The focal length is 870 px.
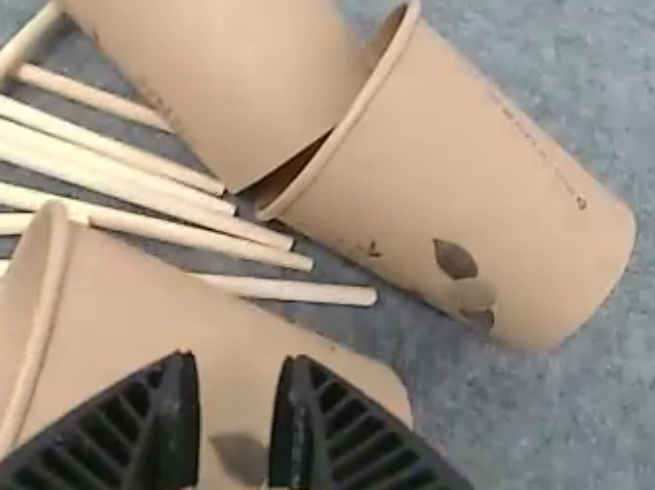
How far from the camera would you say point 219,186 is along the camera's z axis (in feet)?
0.837

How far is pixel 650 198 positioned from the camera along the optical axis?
335 mm

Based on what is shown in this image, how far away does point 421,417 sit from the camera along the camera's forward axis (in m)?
0.255

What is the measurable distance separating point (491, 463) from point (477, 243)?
0.220 ft

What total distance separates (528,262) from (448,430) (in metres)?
0.055

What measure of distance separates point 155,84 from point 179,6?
0.95 inches

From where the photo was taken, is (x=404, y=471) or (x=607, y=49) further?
(x=607, y=49)

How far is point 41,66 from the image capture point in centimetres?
25.5

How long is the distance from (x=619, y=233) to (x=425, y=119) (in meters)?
0.071

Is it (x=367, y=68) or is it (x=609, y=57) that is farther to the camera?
(x=609, y=57)

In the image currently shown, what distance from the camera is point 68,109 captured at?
251 mm

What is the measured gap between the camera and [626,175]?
335 mm

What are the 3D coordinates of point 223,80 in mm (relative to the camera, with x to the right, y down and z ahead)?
(-27, -42, 223)

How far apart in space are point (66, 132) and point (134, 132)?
0.022 meters

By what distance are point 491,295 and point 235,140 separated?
0.084 meters

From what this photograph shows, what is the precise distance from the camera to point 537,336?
0.259m

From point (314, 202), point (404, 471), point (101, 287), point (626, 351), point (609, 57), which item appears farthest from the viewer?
point (609, 57)

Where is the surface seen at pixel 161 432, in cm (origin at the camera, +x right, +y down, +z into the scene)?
(-2.2, 2.4, 11.3)

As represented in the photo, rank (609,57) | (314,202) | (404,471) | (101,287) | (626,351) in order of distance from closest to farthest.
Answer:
(404,471), (101,287), (314,202), (626,351), (609,57)

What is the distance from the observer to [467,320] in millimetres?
263

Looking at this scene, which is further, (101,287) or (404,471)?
(101,287)

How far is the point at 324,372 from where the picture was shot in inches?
4.76

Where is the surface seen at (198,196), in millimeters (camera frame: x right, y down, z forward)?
(-37, -14, 250)
